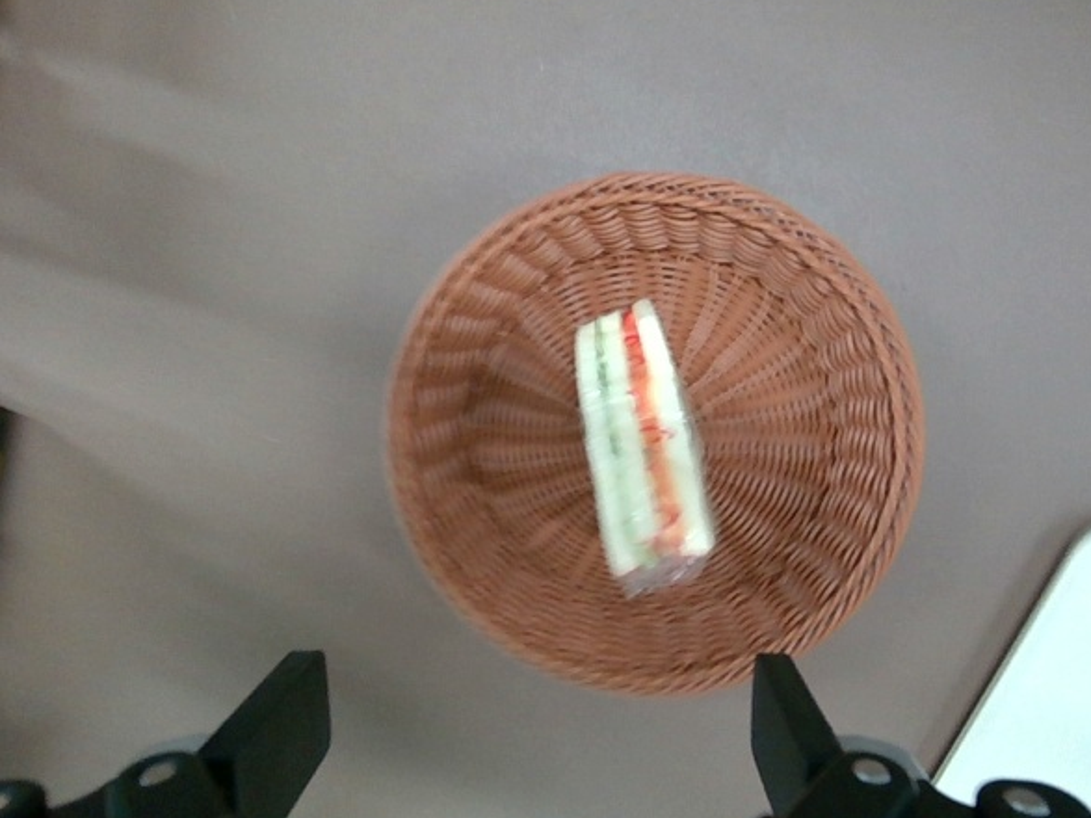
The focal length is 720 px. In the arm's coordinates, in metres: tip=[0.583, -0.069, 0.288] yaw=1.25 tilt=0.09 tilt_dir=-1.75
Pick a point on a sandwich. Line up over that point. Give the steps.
Sandwich: pixel (642, 450)
Going straight down, the gripper lands at: (608, 469)
Error right in the picture ~ 0.016 m
Error up in the picture ~ 0.009 m
Picture right, in the arm's axes = (cos(yaw), sin(yaw)) = (cos(1.25), sin(1.25)) = (0.315, 0.949)
Picture up, in the arm's axes = (-sin(yaw), cos(yaw)) = (-0.949, 0.315)
Move = error right * picture right + error up * picture up = 0.016 * (0.315, 0.949) + 0.009 * (-0.949, 0.315) = (-0.004, 0.018) m
Target = tip + move = (0.583, -0.069) + (-0.004, 0.018) = (0.579, -0.051) m
Length of the move = sqrt((-0.004)**2 + 0.018**2) = 0.018 m
Already lined up (within 0.02 m)? 0.018 < 0.02, so yes
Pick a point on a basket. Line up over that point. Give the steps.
Basket: pixel (841, 367)
Going straight down, the gripper lands at: (608, 469)
Error right in the picture ~ 0.125 m
Error up in the picture ~ 0.043 m
Picture right, in the arm's axes = (cos(yaw), sin(yaw)) = (cos(1.25), sin(1.25)) = (0.315, 0.949)
Picture up, in the arm's axes = (-sin(yaw), cos(yaw)) = (-0.949, 0.315)
Move = error right * picture right + error up * picture up = 0.125 * (0.315, 0.949) + 0.043 * (-0.949, 0.315) = (-0.001, 0.132) m
Target = tip + move = (0.583, -0.069) + (-0.001, 0.132) = (0.582, 0.063) m
Length of the move = sqrt((-0.001)**2 + 0.132**2) = 0.132 m
Already lined up (within 0.02 m)? 0.132 >= 0.02, so no
